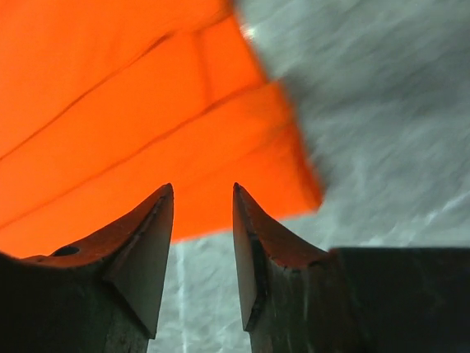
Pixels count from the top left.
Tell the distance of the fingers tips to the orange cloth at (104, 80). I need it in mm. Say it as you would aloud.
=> One hundred eighteen millimetres
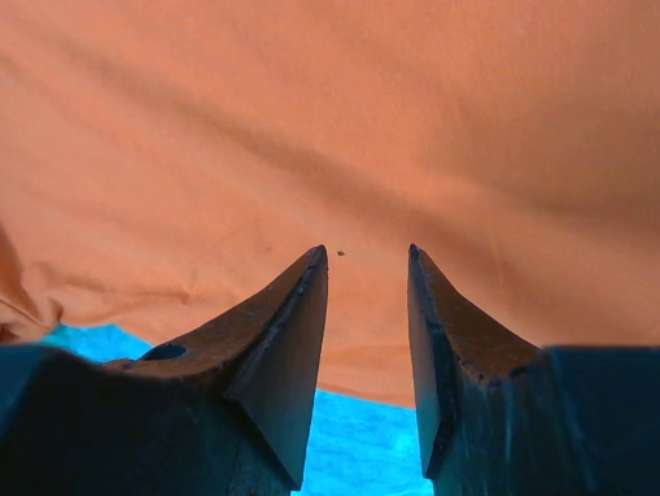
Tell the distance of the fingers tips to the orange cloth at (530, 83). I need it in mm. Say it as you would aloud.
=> Seventy-six millimetres
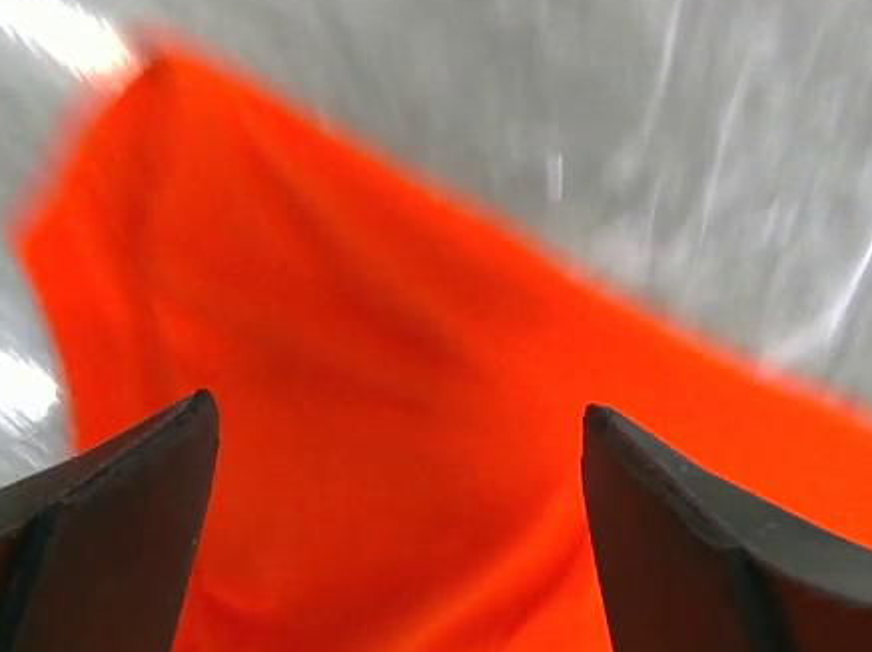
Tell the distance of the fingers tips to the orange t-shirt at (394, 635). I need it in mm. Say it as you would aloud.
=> One hundred sixty millimetres
